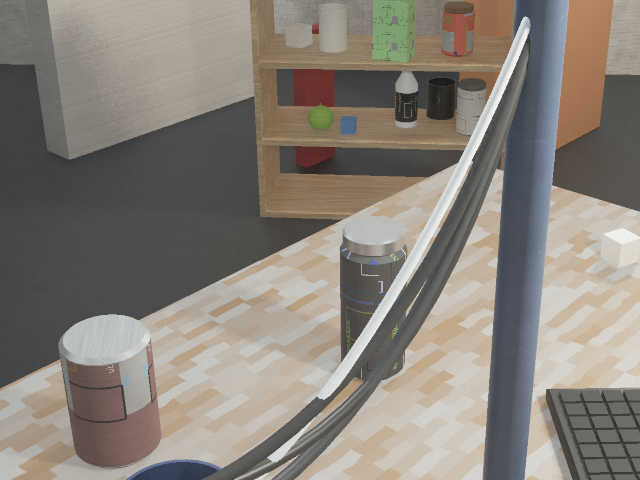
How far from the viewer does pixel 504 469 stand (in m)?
0.66

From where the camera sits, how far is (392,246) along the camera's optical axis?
35.03 inches

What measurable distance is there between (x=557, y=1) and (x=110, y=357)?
45.4cm

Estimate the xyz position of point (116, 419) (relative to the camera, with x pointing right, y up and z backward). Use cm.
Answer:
(-16.5, -14.5, -82.1)

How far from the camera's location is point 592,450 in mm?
830

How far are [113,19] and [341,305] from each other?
2409 millimetres

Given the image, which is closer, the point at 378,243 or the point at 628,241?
the point at 378,243

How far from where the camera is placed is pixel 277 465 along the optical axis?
486mm

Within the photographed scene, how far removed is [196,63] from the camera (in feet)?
11.26

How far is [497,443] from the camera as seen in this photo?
2.126 feet

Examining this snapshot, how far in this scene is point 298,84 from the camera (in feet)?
9.75

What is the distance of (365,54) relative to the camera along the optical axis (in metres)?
2.63

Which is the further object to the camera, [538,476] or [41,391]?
[41,391]

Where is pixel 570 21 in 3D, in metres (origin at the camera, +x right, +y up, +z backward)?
(0.740, 0.646, -2.997)

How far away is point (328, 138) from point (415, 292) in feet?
7.13

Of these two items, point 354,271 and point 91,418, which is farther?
point 354,271
